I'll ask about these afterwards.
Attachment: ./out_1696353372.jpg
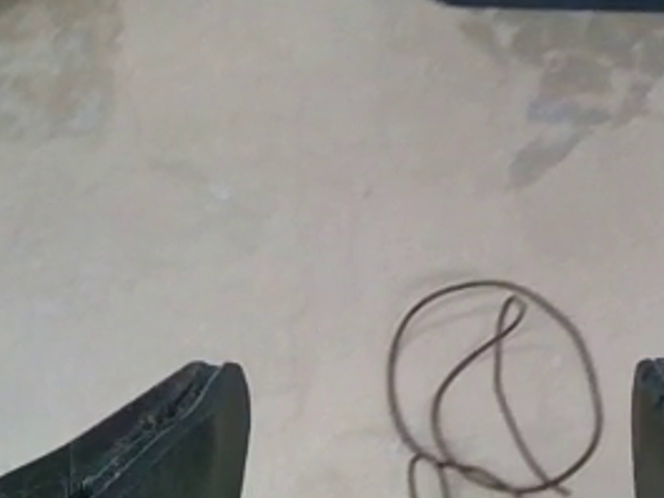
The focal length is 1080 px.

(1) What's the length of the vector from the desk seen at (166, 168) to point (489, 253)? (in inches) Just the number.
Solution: 4.7
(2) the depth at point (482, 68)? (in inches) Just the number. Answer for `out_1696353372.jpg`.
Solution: 16.1
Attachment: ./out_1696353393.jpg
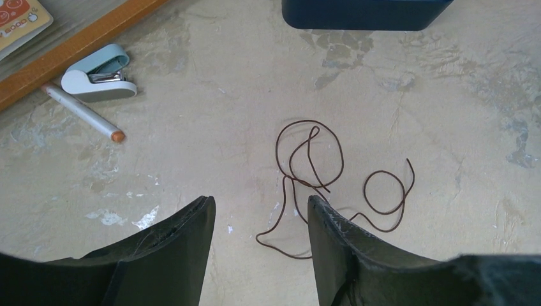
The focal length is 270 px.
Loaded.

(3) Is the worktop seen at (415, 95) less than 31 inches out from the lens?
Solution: yes
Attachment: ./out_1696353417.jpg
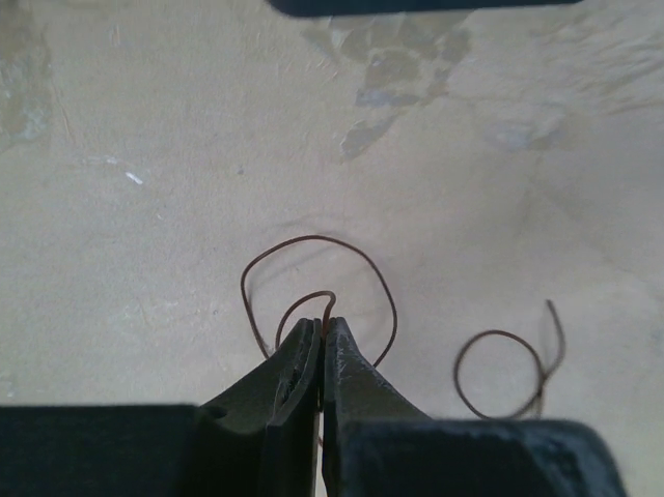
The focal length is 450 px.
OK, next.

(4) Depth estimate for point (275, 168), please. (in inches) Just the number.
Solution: 9.0
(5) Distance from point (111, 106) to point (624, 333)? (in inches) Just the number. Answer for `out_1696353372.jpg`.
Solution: 8.0
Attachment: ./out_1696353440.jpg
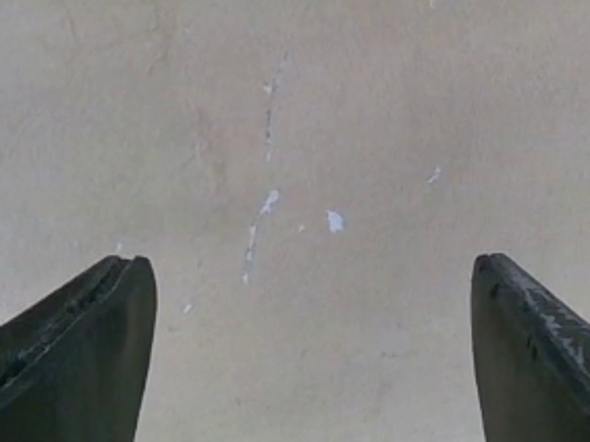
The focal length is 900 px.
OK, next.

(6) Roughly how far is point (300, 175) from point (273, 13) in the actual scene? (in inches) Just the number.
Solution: 2.1
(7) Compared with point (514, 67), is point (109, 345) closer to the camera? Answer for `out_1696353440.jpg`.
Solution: yes
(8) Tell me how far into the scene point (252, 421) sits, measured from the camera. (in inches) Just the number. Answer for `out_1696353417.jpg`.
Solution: 2.7
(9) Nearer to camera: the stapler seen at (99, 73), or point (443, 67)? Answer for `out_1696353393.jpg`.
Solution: stapler seen at (99, 73)
